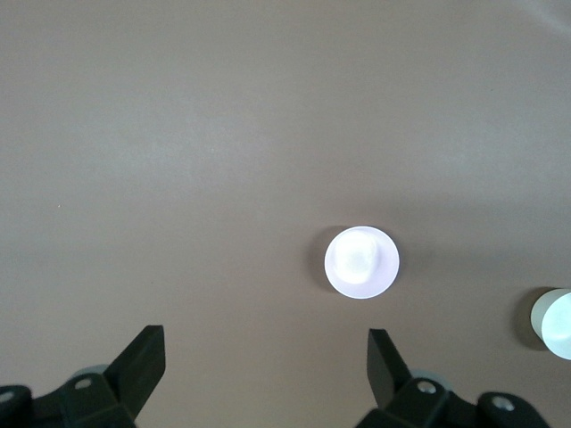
Find the depth of the surface at (428, 100). Answer: Along the camera's viewing axis, the surface at (428, 100) is 56.1 centimeters out.
Could you estimate how far the pink bowl near (361, 259) is from the camera? Answer: From where the picture was taken, the pink bowl near (361, 259) is about 59.6 centimeters away.
Let me know the depth of the surface at (171, 263). Answer: The camera is separated from the surface at (171, 263) by 60.1 centimeters.
Guess how far the surface at (238, 334) is from the lens. Answer: In this image, the depth of the surface at (238, 334) is roughly 61.6 centimeters.
Give me the depth of the surface at (312, 176). Answer: The camera is separated from the surface at (312, 176) by 57.9 centimeters.
Tell me how far into the scene the surface at (177, 293) sits, measured from the camera. Answer: The surface at (177, 293) sits 60.8 centimeters from the camera.
